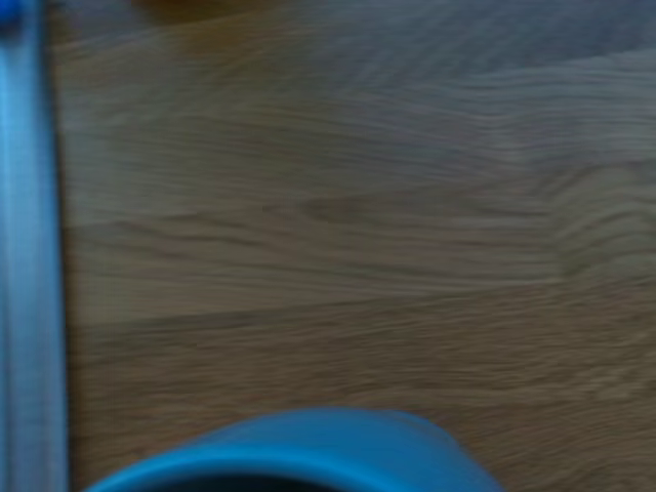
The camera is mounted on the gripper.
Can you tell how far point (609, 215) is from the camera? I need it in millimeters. Maybe 287 millimeters.
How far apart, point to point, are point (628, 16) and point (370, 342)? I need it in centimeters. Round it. It's about 20 centimeters.
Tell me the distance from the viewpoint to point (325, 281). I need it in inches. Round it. Around 12 inches.
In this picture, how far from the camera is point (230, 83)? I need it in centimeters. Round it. Estimated at 33 centimeters.
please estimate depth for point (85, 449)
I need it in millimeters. Depth: 295 millimeters.
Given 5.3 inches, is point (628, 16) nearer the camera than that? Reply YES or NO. NO
